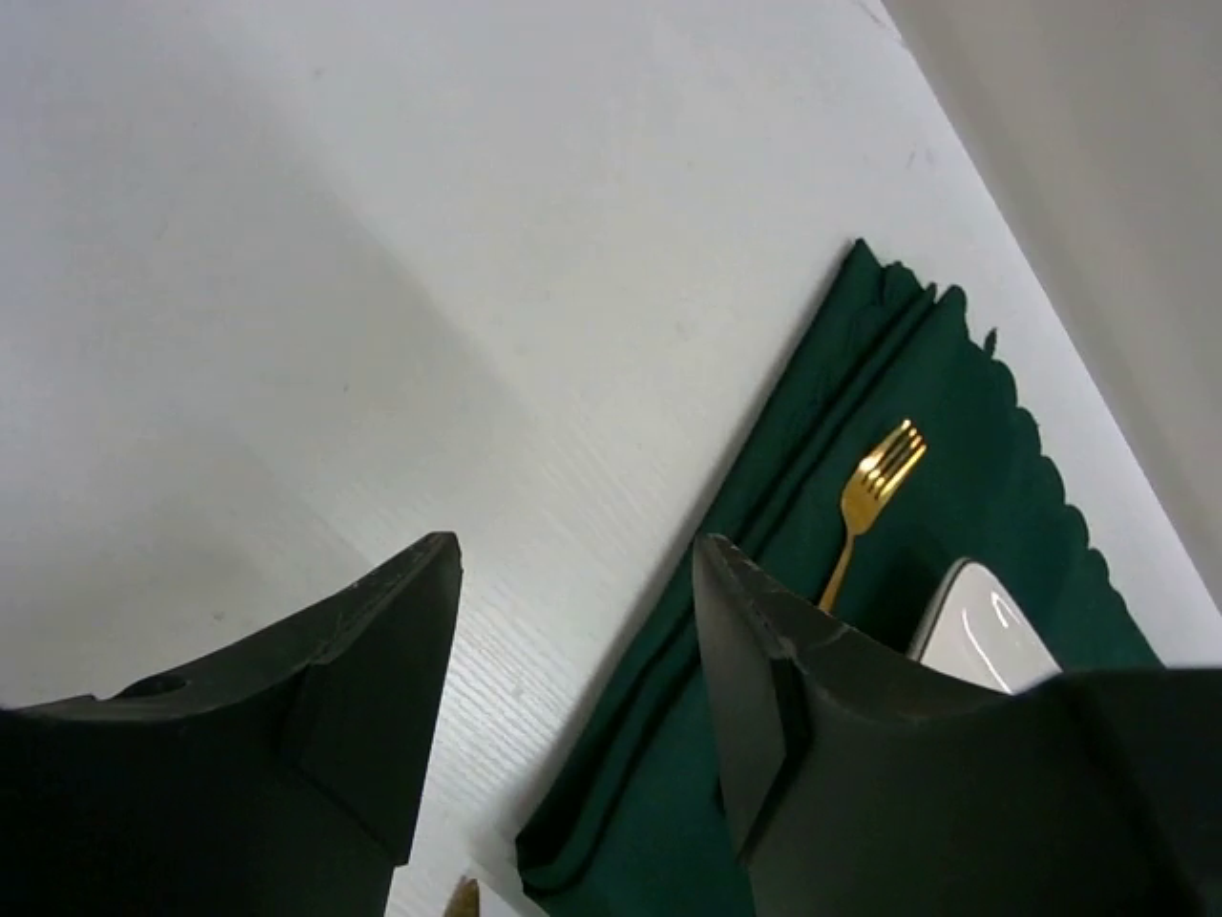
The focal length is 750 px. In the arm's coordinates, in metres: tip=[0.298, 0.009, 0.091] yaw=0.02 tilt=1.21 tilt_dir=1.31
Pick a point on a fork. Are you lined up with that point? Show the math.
Fork: pixel (881, 472)
Where the gripper would land if lowered vertically: (421, 581)
Offset right in the image ~ 0.212 m
Offset up in the image ~ 0.058 m
Image right, in the arm's axes = (cos(yaw), sin(yaw)) = (cos(0.02), sin(0.02)) = (1.000, 0.020)
Image up, in the arm's axes = (-sin(yaw), cos(yaw)) = (-0.020, 1.000)
Move = offset right * image right + offset up * image up = 0.212 * (1.000, 0.020) + 0.058 * (-0.020, 1.000) = (0.211, 0.062) m
New position = tip + move = (0.298, 0.009) + (0.211, 0.062) = (0.509, 0.071) m
Distance to move = sqrt(0.211**2 + 0.062**2) = 0.220 m
Lined up (within 0.02 m)? 0.220 >= 0.02, so no
